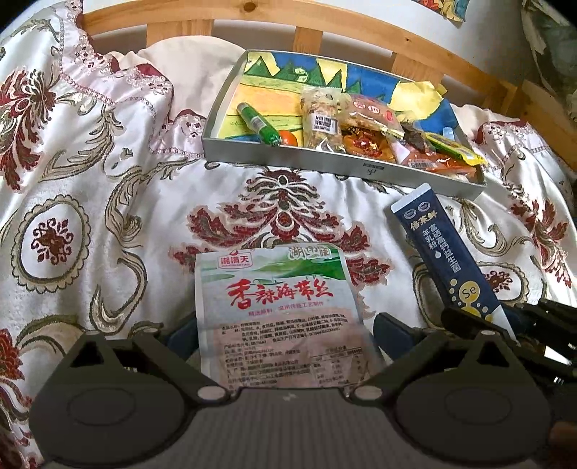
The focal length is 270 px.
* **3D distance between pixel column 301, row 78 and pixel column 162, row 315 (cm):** 39.4
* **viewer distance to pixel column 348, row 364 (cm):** 12.6
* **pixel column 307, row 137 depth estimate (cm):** 27.6
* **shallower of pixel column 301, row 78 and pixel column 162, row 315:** pixel column 162, row 315
